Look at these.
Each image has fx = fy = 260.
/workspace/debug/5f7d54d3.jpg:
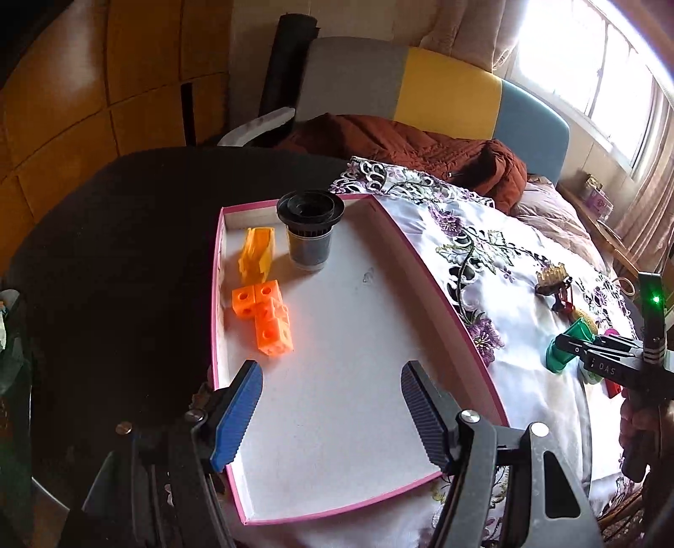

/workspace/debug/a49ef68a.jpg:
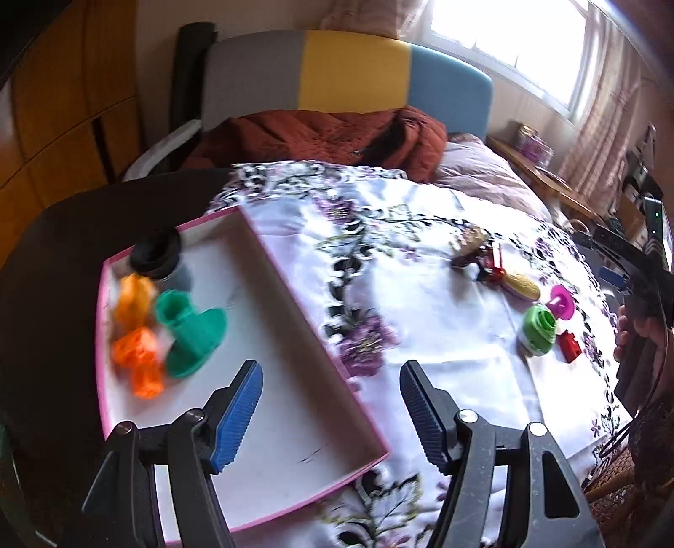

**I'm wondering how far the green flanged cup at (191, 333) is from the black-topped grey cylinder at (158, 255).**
Close to 0.083 metres.

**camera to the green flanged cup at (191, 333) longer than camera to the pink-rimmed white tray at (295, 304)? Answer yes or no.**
No.

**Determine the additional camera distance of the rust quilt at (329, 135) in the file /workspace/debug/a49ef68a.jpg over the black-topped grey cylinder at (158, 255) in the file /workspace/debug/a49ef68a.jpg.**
Roughly 0.438 metres.

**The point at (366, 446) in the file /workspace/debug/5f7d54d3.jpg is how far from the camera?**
Its depth is about 0.156 metres.

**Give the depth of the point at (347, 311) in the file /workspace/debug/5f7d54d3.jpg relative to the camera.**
Roughly 0.227 metres.

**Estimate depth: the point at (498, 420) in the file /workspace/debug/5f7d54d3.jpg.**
Approximately 0.145 metres.

